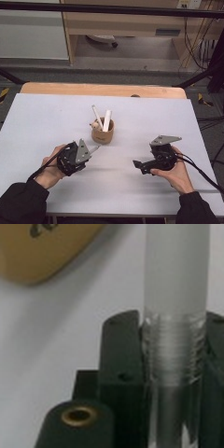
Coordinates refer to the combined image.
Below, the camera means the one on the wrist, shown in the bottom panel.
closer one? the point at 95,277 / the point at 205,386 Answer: the point at 205,386
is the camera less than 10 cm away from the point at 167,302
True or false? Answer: true
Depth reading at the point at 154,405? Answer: roughly 9 cm
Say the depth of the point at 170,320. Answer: roughly 8 cm
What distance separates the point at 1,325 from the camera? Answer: roughly 21 cm
